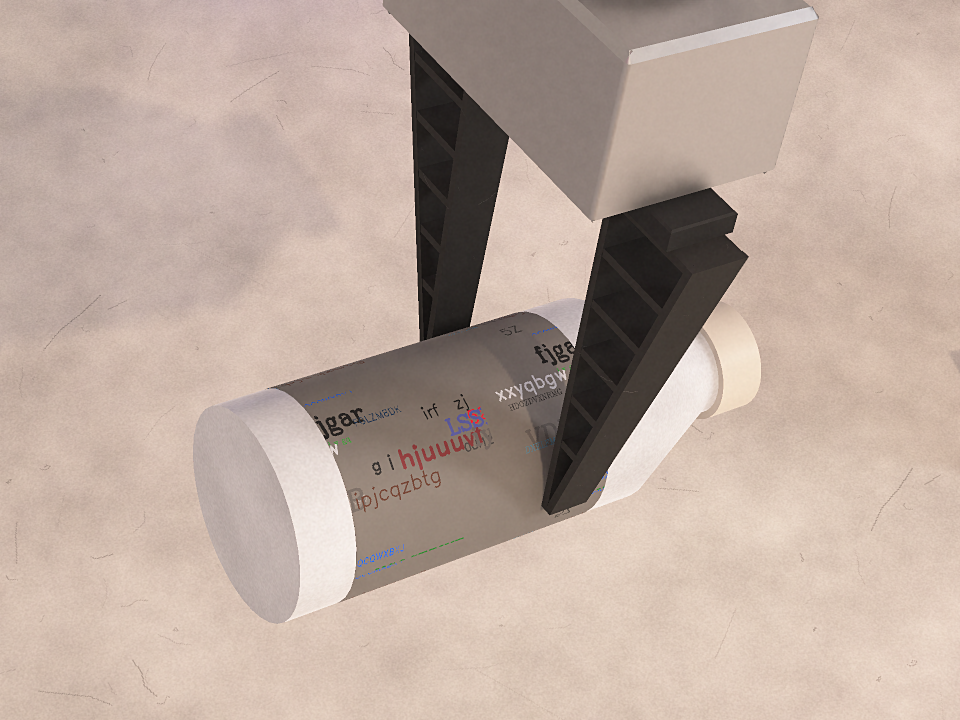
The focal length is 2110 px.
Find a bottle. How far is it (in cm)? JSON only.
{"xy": [425, 454], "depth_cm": 50.2}
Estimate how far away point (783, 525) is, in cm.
70.1
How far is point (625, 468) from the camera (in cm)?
53.6
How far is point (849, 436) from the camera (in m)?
0.72
